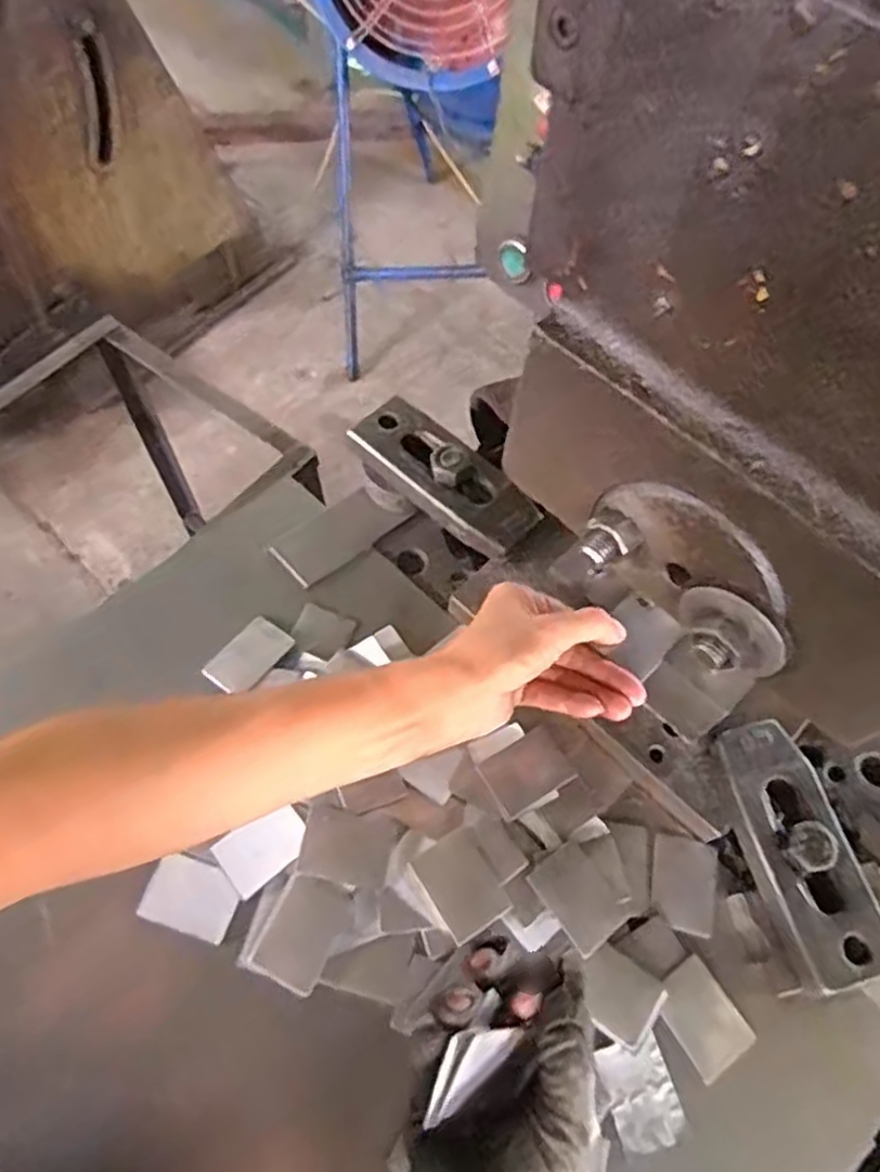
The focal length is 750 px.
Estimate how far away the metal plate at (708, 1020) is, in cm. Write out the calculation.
Endpoints: (668, 976), (734, 1063)
Physical size ≈ 5.6 cm
Size in pixels = sqrt((734 - 668)^2 + (1063 - 976)^2) = 109 px
Depth = focal length * physical size / size in pixels = 750 * 5.6 / 109 = 38.5 cm
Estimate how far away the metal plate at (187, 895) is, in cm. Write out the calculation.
Endpoints: (148, 881), (234, 915)
Physical size ≈ 4.8 cm
Size in pixels = sqrt((234 - 148)^2 + (915 - 881)^2) = 92 px
Depth = focal length * physical size / size in pixels = 750 * 4.8 / 92 = 39.1 cm
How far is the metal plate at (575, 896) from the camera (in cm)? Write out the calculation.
Endpoints: (558, 847), (618, 930)
Physical size ≈ 5.4 cm
Size in pixels = sqrt((618 - 558)^2 + (930 - 847)^2) = 102 px
Depth = focal length * physical size / size in pixels = 750 * 5.4 / 102 = 39.7 cm
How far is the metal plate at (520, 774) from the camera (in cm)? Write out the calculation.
Endpoints: (491, 797), (561, 751)
Physical size ≈ 4.8 cm
Size in pixels = sqrt((561 - 491)^2 + (797 - 751)^2) = 84 px
Depth = focal length * physical size / size in pixels = 750 * 4.8 / 84 = 42.9 cm
